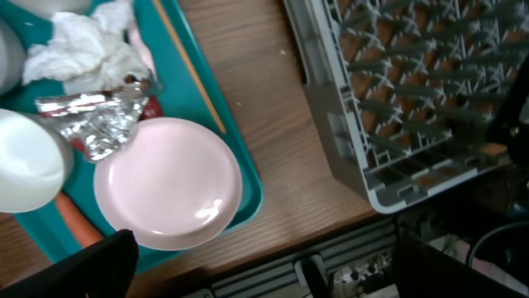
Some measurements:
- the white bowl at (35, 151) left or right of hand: left
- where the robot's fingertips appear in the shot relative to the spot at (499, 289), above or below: above
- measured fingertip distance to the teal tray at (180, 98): 287 millimeters
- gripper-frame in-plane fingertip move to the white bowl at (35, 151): left 285 millimeters and down 75 millimeters
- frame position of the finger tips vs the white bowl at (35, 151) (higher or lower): lower
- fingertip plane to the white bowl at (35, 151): 224 millimeters
